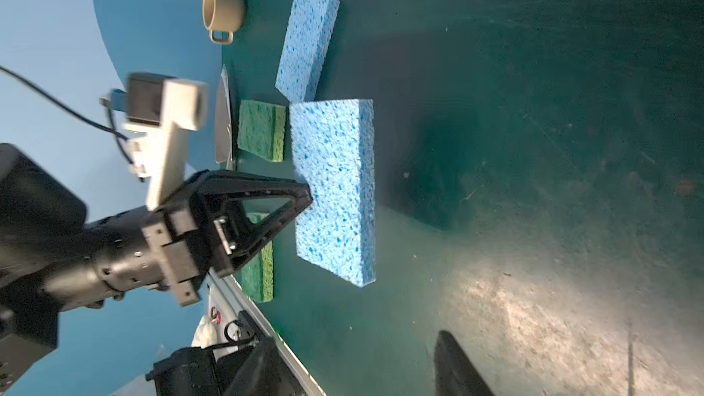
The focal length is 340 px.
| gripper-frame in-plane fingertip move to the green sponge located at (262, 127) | left 12 centimetres and down 7 centimetres |
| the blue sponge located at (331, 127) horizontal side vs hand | left |
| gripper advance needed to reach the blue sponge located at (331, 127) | 16 centimetres |
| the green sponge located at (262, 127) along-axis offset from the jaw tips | 38 centimetres |
